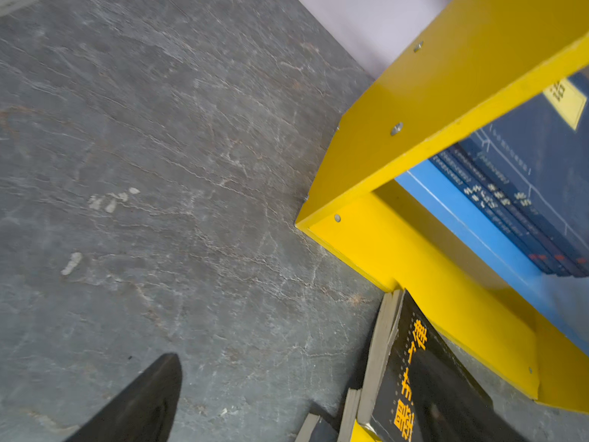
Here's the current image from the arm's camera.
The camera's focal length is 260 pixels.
- Is the yellow label @ (x=566, y=98) to the right of the robot's fingers?
- yes
- Is the top navy book @ (x=566, y=147) more than 6 inches distant from the gripper fingertips along a straight line?
- yes
- Would the fingertips overshoot the yellow label @ (x=566, y=98) if the gripper advanced 8 inches?
- yes
